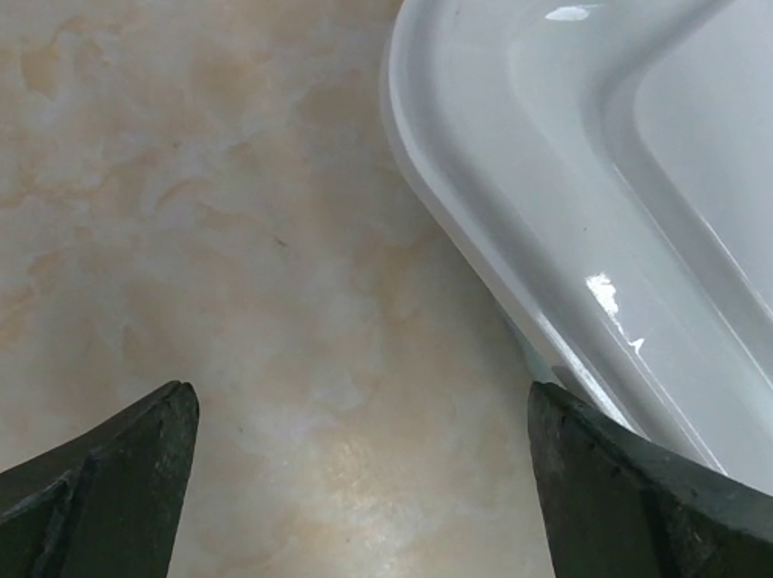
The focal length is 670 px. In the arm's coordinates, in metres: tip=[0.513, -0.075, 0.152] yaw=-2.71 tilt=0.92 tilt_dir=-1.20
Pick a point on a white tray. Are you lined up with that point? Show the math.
White tray: at (705, 179)
Spot straight below the gripper: (335, 376)
Gap right in the image ≈ 0.062 m
Gap up in the image ≈ 0.043 m
Image right, in the arm's axes = (cos(yaw), sin(yaw)) = (cos(-2.71), sin(-2.71)) = (-0.908, -0.418)
Image up, in the arm's axes = (-sin(yaw), cos(yaw)) = (0.418, -0.908)
Move = gap right × image right + gap up × image up = 0.062 × (-0.908, -0.418) + 0.043 × (0.418, -0.908) = (-0.038, -0.065) m
New position = tip + move = (0.513, -0.075) + (-0.038, -0.065) = (0.475, -0.140) m
Length of the move = √((-0.038)² + (-0.065)²) = 0.075 m
Lined up (within 0.02 m)? 0.075 ≥ 0.02, so no
